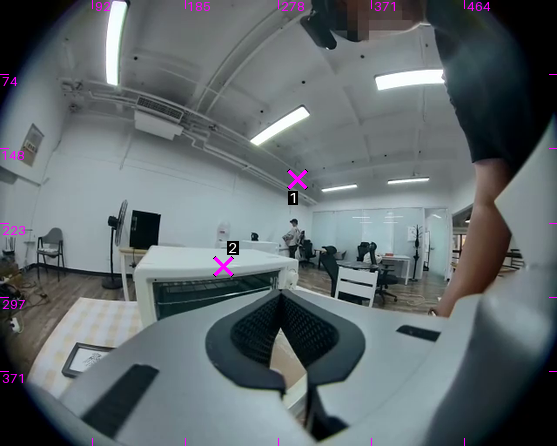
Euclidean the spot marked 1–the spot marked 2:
5.08 metres
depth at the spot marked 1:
4.90 metres
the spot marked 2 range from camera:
0.25 metres
